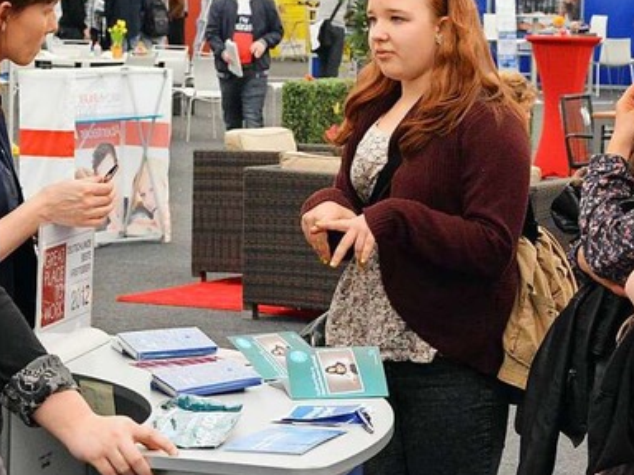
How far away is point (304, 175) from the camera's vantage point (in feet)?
22.2

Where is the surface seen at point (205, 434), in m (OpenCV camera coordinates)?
(-0.15, 0.27, 2.17)

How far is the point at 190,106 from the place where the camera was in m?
16.1

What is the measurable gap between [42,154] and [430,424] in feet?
19.0

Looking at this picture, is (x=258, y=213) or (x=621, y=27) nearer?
(x=258, y=213)

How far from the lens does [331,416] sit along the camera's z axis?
2.31 meters

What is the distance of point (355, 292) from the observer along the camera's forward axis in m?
2.78

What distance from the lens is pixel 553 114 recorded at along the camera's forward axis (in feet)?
41.1

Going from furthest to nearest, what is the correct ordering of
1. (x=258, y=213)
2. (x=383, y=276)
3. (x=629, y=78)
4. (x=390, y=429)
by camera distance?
1. (x=629, y=78)
2. (x=258, y=213)
3. (x=383, y=276)
4. (x=390, y=429)

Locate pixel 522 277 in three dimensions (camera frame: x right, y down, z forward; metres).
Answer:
(0.36, 0.07, 2.77)

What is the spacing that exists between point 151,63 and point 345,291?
427 inches

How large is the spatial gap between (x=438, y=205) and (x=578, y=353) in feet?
1.50

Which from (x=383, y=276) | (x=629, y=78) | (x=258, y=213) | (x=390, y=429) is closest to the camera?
(x=390, y=429)

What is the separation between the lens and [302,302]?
6875 millimetres

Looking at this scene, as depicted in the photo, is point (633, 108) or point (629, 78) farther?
point (629, 78)

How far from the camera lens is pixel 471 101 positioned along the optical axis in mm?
2693

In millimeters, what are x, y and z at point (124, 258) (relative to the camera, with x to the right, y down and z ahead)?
(-1073, 115, 8829)

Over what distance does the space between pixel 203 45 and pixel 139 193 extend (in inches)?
323

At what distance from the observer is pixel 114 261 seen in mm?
8721

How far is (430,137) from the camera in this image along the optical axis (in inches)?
106

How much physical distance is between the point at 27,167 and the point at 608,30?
16.0 meters

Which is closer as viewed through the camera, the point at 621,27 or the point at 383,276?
the point at 383,276

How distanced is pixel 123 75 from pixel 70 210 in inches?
254
